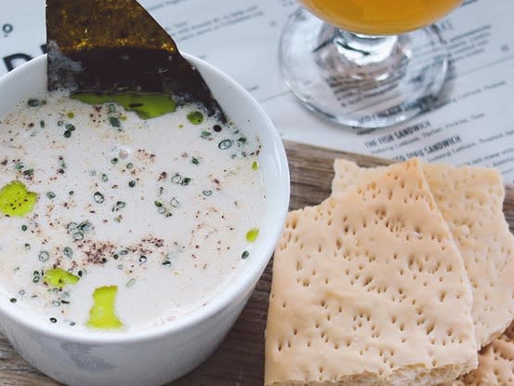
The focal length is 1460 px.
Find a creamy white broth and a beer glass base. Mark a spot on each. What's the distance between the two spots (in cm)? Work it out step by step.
Creamy white broth: pixel (115, 209), depth: about 49.0 cm
Beer glass base: pixel (361, 72), depth: about 62.4 cm
Gap in the image plane: about 11.6 cm
Depth gap = 62.4 - 49.0 = 13.4 cm
Distance = sqrt(gap in the image plane^2 + depth gap^2) = sqrt(11.6^2 + 13.4^2) = 17.7 cm
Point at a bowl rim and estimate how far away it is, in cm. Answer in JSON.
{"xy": [108, 337], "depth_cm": 45.9}
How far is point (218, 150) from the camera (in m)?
0.504
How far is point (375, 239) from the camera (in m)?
0.516
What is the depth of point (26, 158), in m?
0.502
